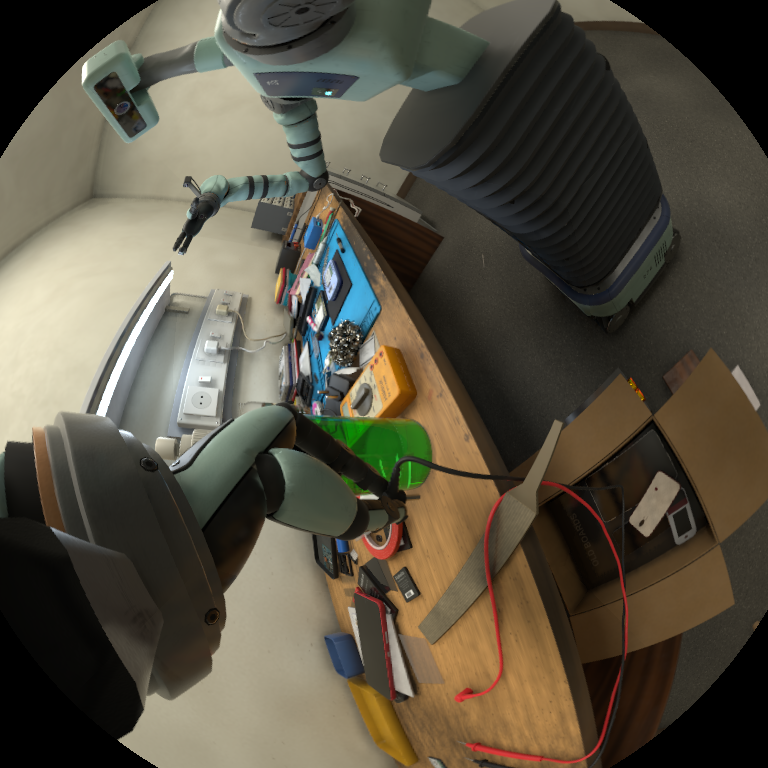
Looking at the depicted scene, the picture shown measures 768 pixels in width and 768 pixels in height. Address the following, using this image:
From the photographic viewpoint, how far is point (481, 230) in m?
1.14

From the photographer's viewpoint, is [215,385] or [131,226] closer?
[215,385]

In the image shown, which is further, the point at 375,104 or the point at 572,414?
the point at 375,104

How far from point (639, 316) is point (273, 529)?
1.14m

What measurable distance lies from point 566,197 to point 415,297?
130.8 centimetres

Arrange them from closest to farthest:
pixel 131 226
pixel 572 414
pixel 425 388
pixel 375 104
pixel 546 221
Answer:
pixel 425 388
pixel 546 221
pixel 572 414
pixel 131 226
pixel 375 104

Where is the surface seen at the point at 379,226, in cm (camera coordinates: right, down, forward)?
(-2.4, -82.8, 124.5)

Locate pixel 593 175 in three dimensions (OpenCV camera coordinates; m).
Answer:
(0.363, -0.362, 0.260)

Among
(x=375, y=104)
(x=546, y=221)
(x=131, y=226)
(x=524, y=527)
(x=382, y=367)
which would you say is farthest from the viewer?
(x=375, y=104)

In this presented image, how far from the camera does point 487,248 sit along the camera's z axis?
110.9cm

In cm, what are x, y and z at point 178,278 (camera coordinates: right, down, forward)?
(-81.1, -41.6, 78.4)

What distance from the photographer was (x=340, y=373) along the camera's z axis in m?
0.39

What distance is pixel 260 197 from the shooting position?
1.762 ft

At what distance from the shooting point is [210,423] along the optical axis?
1.690 feet

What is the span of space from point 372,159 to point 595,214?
1859 mm

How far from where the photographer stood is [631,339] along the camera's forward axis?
22.45 inches

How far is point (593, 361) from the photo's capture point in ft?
2.26

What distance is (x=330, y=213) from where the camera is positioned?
656 mm

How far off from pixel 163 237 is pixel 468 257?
5.240ft

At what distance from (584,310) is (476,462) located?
0.70 meters

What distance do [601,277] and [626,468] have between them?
1.457 ft

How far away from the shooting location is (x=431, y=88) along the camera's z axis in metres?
0.25
